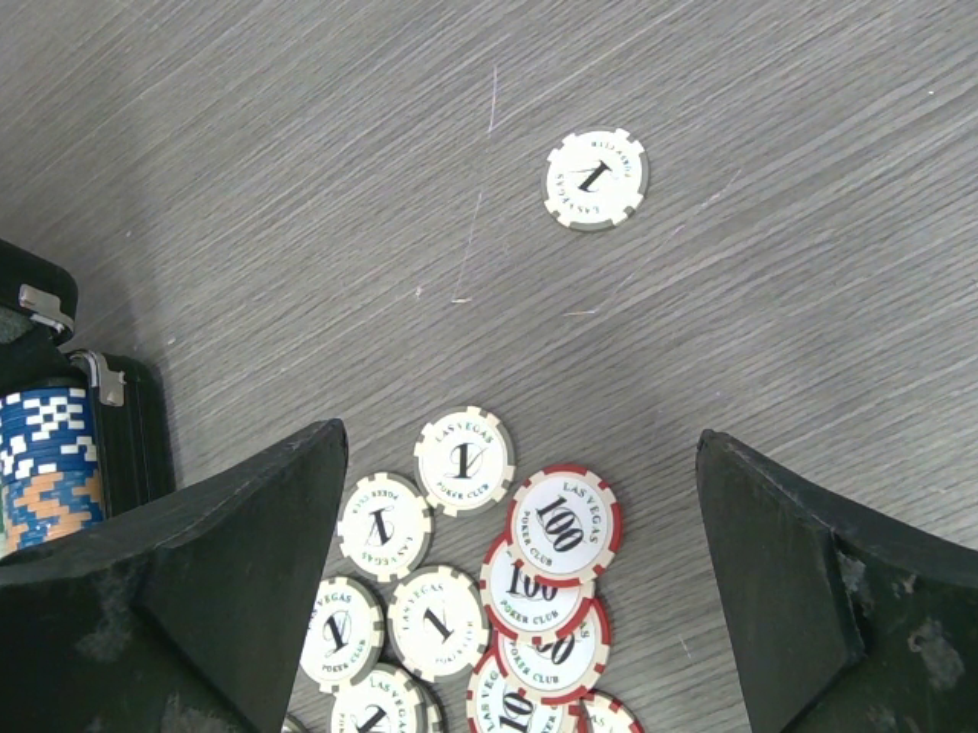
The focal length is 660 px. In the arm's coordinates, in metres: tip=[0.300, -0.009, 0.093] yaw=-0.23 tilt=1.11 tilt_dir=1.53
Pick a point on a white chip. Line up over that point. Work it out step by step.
White chip: pixel (384, 519)
Spot straight below the gripper: (605, 462)
Error right in the image: about -0.084 m
Error up in the image: about -0.021 m
Image right, in the arm's axes = (cos(yaw), sin(yaw)) = (cos(-0.23), sin(-0.23)) = (0.974, -0.228)
Image up, in the arm's axes = (-sin(yaw), cos(yaw)) = (0.228, 0.974)
Move = error right * image right + error up * image up = -0.084 * (0.974, -0.228) + (-0.021) * (0.228, 0.974) = (-0.087, -0.001) m
Target = tip + move = (0.300, -0.009) + (-0.087, -0.001) = (0.213, -0.010) m
Length of the move = sqrt((-0.087)^2 + (-0.001)^2) = 0.087 m
Lined up to begin with (within 0.02 m)? 0.087 >= 0.02, so no
